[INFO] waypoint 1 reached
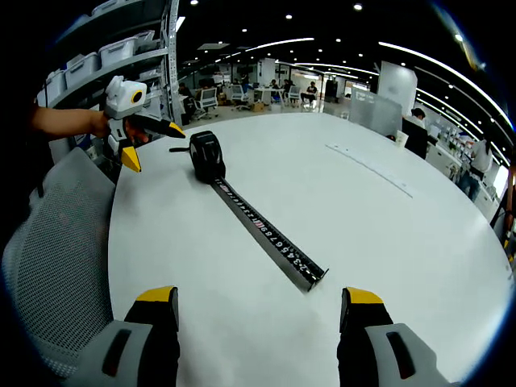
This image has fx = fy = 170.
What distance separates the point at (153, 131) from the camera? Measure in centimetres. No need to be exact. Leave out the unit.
28

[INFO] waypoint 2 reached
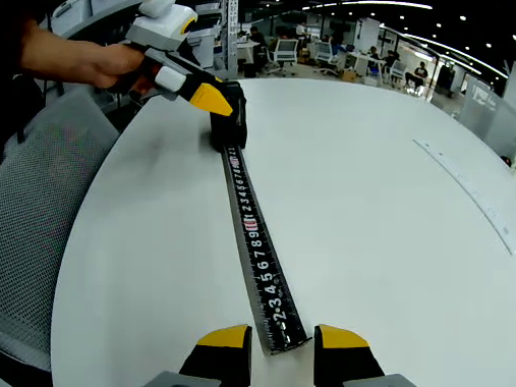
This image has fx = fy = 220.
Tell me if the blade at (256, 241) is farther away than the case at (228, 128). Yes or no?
No.

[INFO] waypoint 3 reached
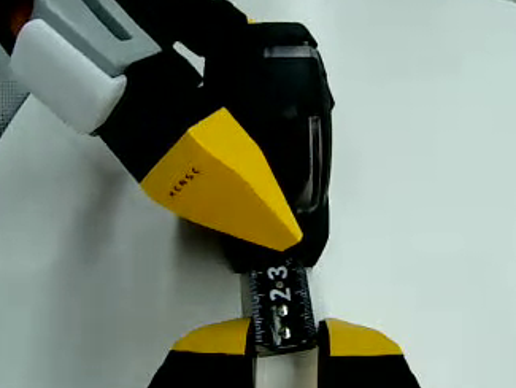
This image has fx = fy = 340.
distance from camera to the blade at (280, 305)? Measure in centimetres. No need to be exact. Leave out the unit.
12

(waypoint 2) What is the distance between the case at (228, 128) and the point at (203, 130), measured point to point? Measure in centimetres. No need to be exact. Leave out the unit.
8

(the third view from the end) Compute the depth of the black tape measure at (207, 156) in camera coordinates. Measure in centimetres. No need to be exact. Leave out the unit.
27

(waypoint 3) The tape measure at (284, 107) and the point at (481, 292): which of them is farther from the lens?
point at (481, 292)

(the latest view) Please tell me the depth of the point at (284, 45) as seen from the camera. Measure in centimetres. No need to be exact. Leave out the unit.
11

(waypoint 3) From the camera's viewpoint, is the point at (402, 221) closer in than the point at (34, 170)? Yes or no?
Yes.

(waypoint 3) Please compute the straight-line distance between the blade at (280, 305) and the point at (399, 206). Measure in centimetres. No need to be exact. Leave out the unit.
9

